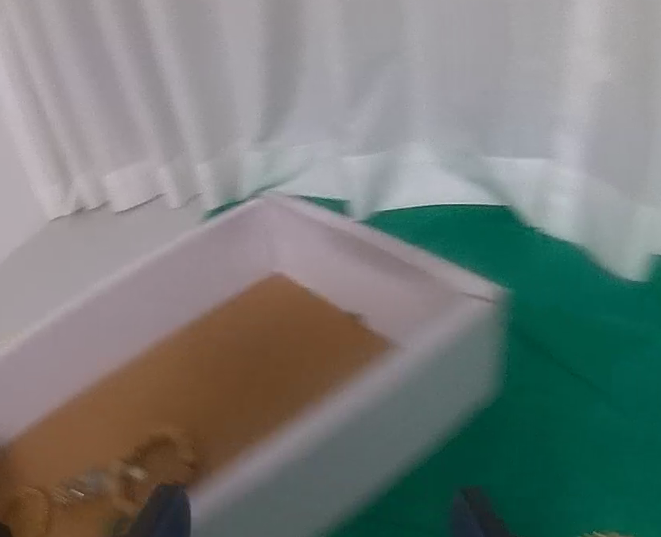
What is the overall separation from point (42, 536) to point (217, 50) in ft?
2.240

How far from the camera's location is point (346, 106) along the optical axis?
1.944ft

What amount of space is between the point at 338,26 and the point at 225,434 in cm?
47.2

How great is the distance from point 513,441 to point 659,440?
12.3 centimetres

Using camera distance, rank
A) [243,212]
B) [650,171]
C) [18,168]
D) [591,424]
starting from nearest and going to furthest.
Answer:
[591,424]
[650,171]
[243,212]
[18,168]

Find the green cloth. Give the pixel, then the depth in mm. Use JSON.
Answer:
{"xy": [605, 414], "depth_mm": 331}

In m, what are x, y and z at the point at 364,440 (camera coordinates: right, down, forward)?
(0.021, 0.104, 0.283)

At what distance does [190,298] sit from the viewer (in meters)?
0.525

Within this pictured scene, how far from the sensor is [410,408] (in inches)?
11.90

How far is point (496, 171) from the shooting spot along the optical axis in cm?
57.4

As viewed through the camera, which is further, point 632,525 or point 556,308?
point 556,308

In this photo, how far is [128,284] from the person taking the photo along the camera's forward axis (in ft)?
1.545

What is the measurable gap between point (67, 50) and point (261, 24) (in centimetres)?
43.5

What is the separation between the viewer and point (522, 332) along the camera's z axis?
427mm

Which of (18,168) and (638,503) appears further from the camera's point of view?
(18,168)

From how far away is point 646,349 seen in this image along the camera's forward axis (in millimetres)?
376

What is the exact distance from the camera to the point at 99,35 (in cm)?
75.5

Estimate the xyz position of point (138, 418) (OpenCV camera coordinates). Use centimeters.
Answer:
(-18.2, 13.7, 42.1)
